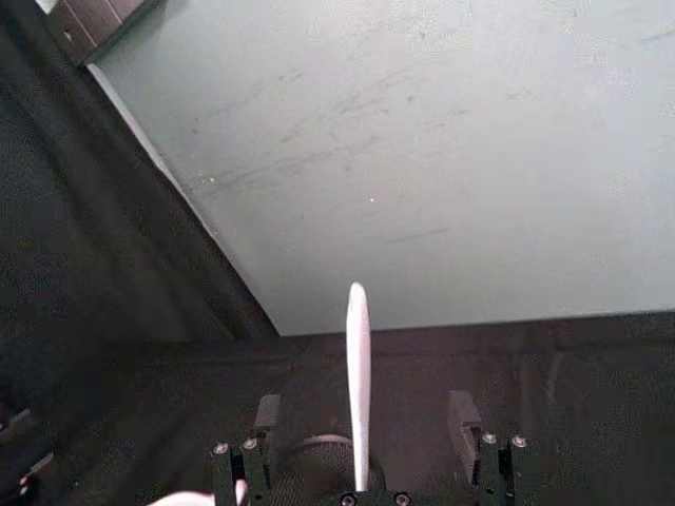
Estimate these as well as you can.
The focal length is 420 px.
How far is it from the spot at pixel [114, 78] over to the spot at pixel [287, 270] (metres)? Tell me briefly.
About 0.52 metres.
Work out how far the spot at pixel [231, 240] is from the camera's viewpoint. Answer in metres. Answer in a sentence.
The depth is 0.96 metres.
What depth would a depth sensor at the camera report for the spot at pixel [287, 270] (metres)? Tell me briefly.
Maybe 0.94 metres.
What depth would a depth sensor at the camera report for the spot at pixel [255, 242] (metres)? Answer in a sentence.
The camera is 0.93 metres from the spot at pixel [255, 242].
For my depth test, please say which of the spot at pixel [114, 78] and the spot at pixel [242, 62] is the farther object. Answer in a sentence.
I'd go with the spot at pixel [114, 78].
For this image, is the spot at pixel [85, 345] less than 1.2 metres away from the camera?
Yes.
